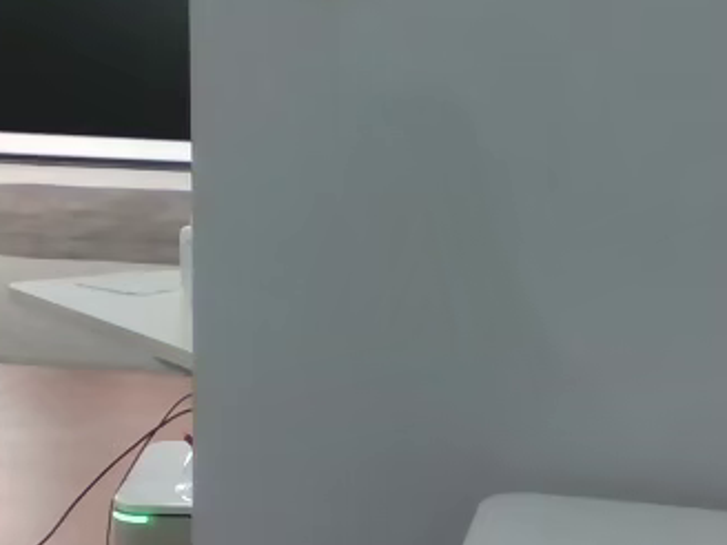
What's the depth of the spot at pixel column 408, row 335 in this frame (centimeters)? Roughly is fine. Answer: about 77cm
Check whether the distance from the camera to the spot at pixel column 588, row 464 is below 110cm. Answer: yes
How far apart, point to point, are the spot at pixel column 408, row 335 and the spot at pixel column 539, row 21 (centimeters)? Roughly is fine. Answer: about 19cm
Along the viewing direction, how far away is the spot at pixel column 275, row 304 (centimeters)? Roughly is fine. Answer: about 78cm
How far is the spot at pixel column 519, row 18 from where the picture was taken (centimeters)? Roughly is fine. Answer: about 71cm
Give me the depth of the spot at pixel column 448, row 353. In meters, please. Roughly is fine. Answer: about 0.76m
